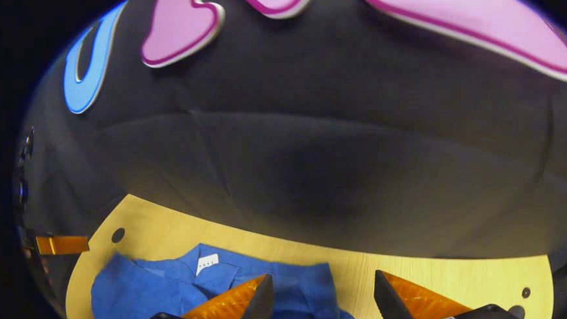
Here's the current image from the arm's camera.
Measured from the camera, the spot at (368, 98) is 132mm away.
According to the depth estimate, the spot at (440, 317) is 48mm from the camera.
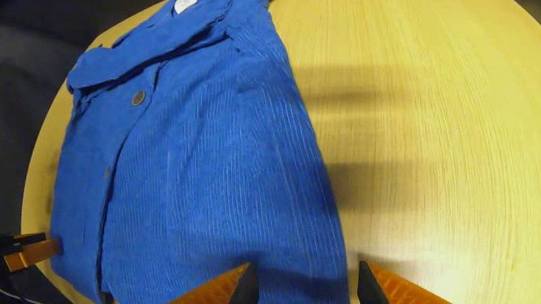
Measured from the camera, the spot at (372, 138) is 171mm away.
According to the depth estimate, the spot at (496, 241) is 107mm from the camera.
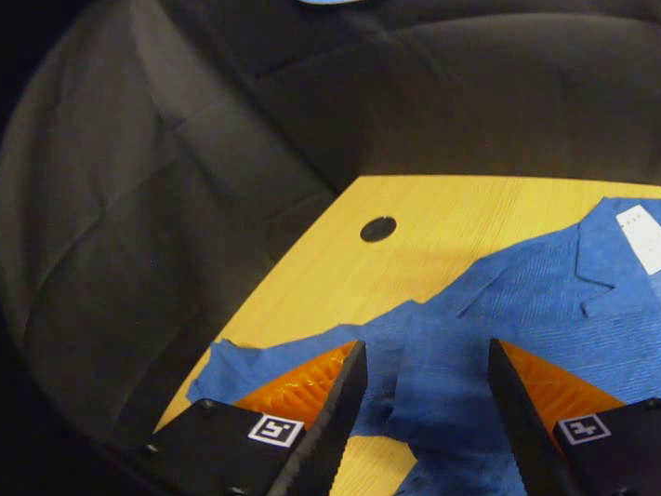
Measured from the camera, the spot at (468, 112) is 315mm away.
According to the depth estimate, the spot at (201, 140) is 518mm from the camera.
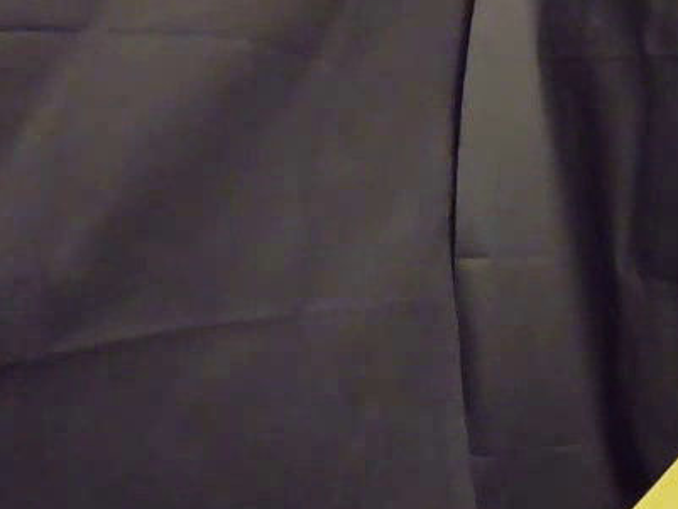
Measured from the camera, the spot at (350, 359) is 727mm away.
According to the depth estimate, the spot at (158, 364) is 604mm from the camera.
